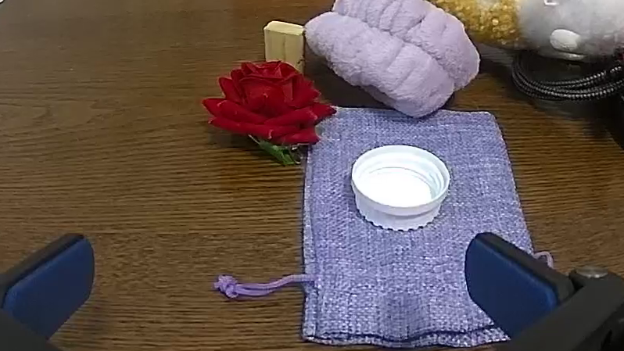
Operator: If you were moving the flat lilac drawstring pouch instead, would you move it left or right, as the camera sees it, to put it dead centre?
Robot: left
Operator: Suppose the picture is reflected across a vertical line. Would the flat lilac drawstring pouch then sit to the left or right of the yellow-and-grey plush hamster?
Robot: right
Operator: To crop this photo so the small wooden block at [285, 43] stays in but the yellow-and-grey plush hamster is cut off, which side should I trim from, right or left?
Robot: right
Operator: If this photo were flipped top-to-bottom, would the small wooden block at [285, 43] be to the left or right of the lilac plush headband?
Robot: left
